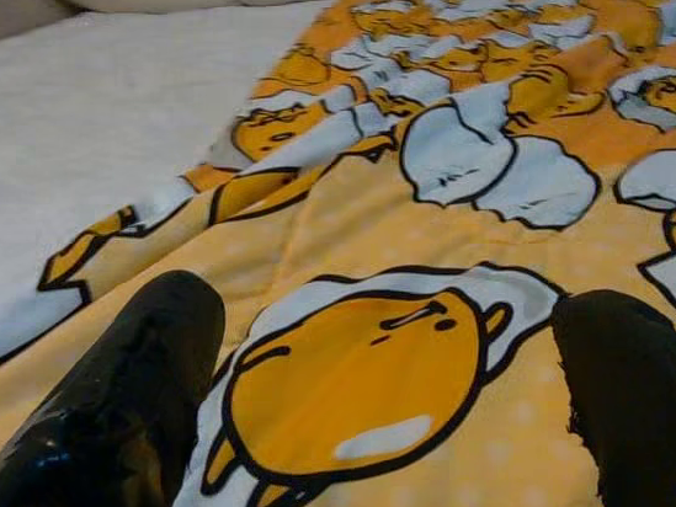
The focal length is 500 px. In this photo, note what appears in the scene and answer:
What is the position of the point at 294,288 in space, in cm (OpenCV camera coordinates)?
(-2.8, 2.3, 32.6)

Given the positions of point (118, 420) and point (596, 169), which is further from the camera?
point (596, 169)

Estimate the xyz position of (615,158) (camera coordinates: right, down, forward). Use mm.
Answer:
(241, -83, 430)

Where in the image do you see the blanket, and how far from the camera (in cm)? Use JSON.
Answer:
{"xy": [363, 375], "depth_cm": 27.0}

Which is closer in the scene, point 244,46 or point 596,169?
point 596,169

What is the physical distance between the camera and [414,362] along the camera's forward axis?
0.272 m

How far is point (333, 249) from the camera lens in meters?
0.351

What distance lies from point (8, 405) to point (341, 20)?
0.843m

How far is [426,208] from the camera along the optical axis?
38.8cm

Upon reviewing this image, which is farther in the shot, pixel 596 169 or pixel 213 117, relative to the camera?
pixel 213 117

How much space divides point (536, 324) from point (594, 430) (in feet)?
0.692

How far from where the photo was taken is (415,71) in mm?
635

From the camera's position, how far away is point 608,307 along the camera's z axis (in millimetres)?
87

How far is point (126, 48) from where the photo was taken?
94.4 centimetres

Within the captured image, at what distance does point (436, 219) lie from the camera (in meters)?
0.375

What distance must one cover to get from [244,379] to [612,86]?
1.752 feet

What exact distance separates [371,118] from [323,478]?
14.09 inches

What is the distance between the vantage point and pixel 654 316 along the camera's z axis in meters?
0.081
